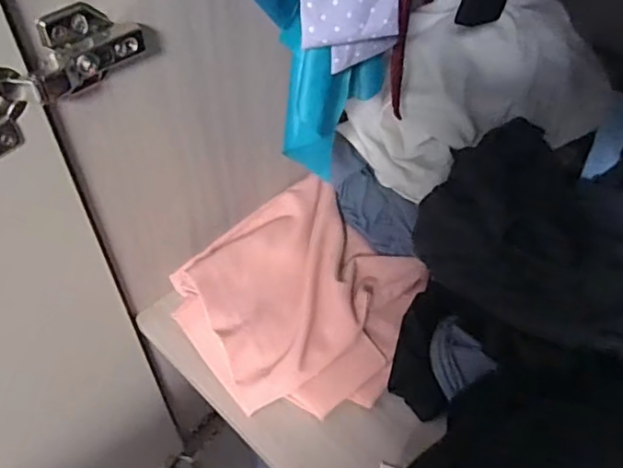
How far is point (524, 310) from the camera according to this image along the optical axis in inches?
18.54

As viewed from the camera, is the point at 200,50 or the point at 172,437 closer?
the point at 200,50

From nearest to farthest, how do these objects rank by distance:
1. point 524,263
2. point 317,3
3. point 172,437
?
point 317,3
point 524,263
point 172,437

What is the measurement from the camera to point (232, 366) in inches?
18.60

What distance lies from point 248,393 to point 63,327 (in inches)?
8.77

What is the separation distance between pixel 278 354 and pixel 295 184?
192 millimetres

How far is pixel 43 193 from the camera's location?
1.772ft

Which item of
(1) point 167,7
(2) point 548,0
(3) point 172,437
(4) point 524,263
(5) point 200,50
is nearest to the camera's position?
(1) point 167,7

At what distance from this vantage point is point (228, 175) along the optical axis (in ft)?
1.709

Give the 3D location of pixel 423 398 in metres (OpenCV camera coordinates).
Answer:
(0.090, 0.132, 0.472)

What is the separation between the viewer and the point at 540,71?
0.565 meters

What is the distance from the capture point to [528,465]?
380 mm

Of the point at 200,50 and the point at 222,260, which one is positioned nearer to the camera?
the point at 200,50

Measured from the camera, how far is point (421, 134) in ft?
1.754

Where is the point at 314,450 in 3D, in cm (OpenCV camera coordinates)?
(0.2, 17.1, 46.2)

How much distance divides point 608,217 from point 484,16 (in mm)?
202

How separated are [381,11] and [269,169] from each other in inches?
9.83

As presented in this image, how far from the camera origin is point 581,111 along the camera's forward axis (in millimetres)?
565

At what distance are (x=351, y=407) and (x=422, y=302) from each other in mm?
107

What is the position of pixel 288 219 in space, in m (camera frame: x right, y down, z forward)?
(-0.023, -0.014, 0.572)

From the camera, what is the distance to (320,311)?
503mm

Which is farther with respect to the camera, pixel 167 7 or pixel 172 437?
pixel 172 437

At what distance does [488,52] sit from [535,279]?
215 mm
